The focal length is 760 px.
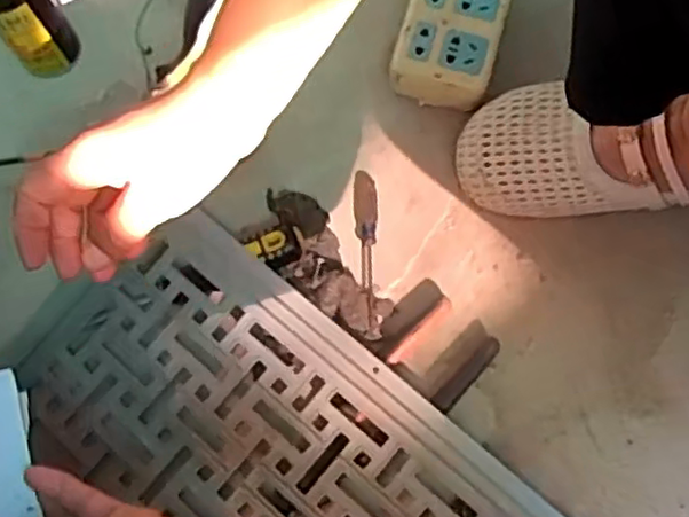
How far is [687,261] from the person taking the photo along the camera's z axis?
0.578 meters

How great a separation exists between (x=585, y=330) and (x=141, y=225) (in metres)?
0.343

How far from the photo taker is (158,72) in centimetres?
59.4

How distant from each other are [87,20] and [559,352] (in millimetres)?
473

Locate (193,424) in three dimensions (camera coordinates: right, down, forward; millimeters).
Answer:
(-104, 114, 531)

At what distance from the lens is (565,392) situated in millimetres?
556

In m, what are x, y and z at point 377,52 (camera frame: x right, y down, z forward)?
(0.027, -0.167, 0.617)

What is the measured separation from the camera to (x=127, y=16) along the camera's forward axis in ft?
2.140

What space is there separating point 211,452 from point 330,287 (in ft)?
0.460

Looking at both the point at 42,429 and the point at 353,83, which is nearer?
the point at 42,429

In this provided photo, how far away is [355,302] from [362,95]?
174mm

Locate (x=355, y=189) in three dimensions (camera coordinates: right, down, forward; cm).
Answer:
(0.9, -5.4, 59.4)

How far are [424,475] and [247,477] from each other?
0.119 m

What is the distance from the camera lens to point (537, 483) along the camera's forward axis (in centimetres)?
54.0

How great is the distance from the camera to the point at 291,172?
59.7cm

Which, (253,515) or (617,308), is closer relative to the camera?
(253,515)

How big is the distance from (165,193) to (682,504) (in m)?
0.406

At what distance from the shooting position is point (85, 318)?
0.553 m

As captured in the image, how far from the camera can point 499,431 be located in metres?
0.549

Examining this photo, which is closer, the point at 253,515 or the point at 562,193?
the point at 253,515

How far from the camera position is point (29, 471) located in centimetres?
40.0
